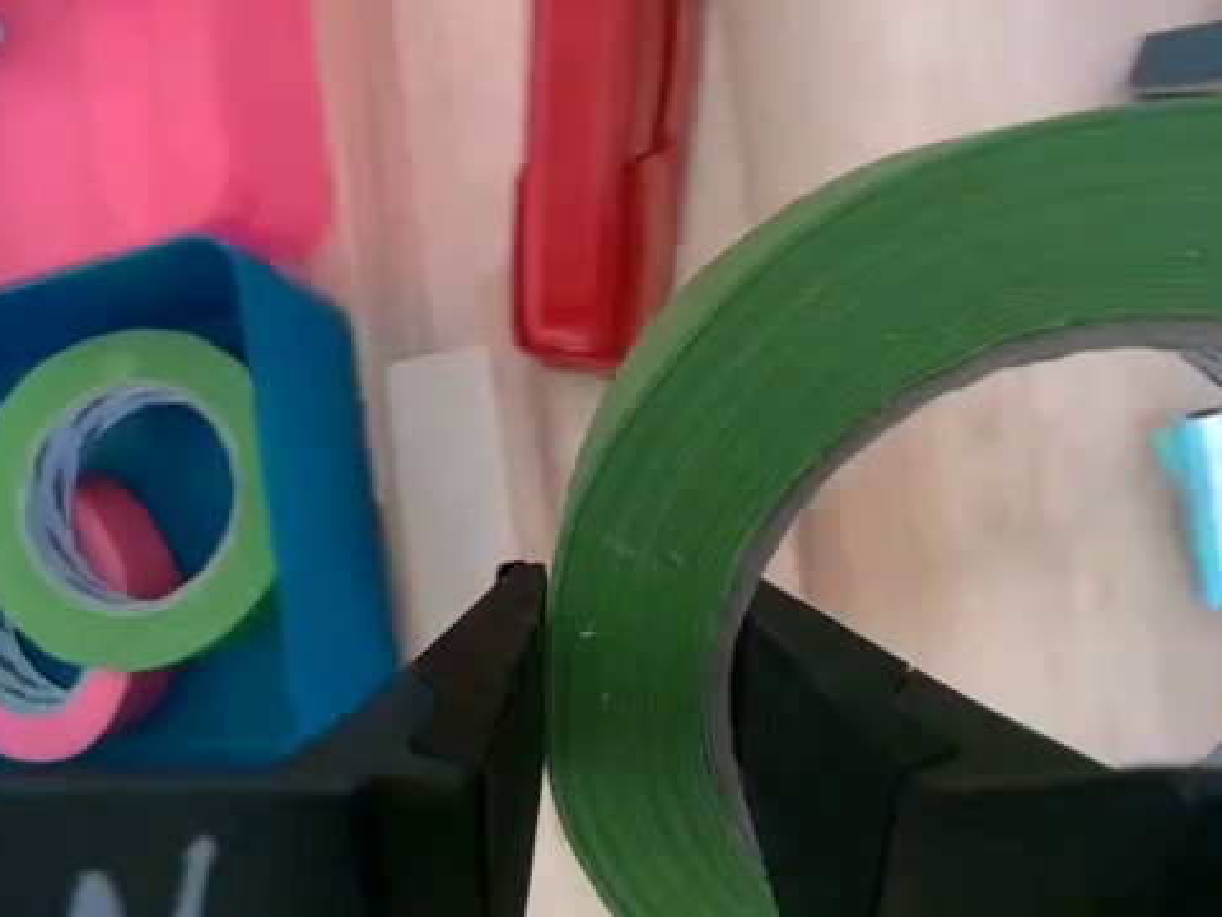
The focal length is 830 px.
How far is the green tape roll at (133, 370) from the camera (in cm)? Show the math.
Real size ≈ 11.8 cm
Edges: (97, 337), (137, 669)
Size in the image = √((137 - 97)² + (669 - 337)²) = 334 px
Distance from the camera = focal length · real size / size in the image = 830 · 11.8 / 334 = 29.3 cm
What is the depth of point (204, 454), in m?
0.325
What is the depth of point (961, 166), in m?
0.073
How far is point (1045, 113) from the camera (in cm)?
23.1
